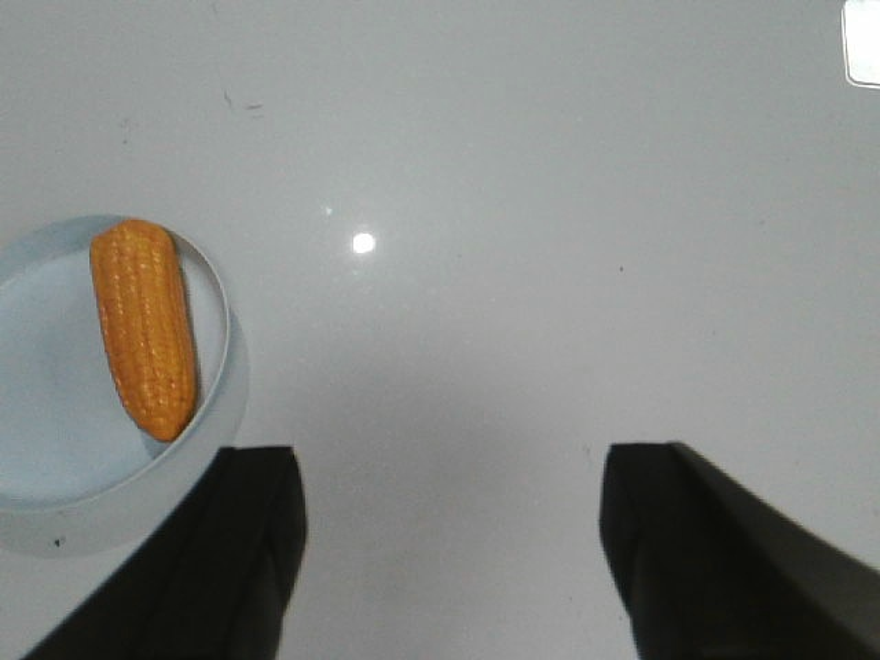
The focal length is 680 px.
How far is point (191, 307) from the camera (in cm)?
41.7
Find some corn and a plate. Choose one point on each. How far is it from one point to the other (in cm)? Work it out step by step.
Corn: at (135, 268), depth: about 38.0 cm
Plate: at (87, 481), depth: about 37.6 cm
Gap in the image plane: about 12.0 cm
Depth gap = 38.0 - 37.6 = 0.4 cm
Total distance = sqrt(gap in the image plane^2 + depth gap^2) = sqrt(12.0^2 + 0.4^2) = 12.0 cm
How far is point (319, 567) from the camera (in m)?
0.353
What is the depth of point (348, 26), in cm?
50.8
